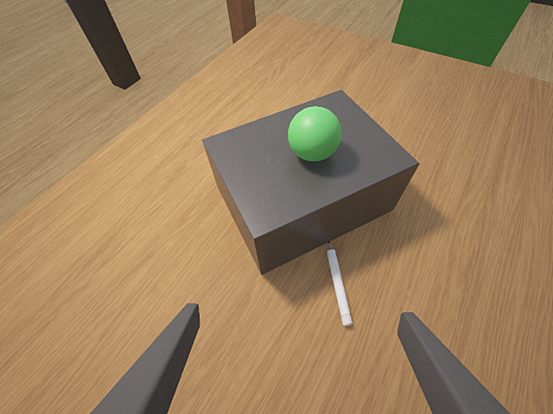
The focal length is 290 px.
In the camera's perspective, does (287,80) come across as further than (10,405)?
Yes

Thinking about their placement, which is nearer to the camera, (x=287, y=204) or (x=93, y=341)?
(x=287, y=204)

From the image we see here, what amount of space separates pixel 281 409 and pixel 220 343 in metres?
0.088

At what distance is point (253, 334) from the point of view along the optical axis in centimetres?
32.0

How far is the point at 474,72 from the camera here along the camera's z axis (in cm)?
57.2

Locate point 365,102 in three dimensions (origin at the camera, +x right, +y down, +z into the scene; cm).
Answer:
(16.3, -19.3, 53.1)

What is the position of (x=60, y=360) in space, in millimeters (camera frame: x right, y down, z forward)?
(-233, 165, 311)

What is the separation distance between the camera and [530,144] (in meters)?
0.461

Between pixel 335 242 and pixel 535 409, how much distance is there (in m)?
0.246

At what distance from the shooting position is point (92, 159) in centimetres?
47.3

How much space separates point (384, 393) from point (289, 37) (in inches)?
27.38

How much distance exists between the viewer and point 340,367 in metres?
0.299

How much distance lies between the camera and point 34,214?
16.43 inches

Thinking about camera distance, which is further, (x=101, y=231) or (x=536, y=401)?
(x=101, y=231)

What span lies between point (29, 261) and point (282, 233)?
0.341 meters

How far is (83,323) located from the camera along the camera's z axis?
1.087 feet

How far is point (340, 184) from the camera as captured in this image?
1.008 feet
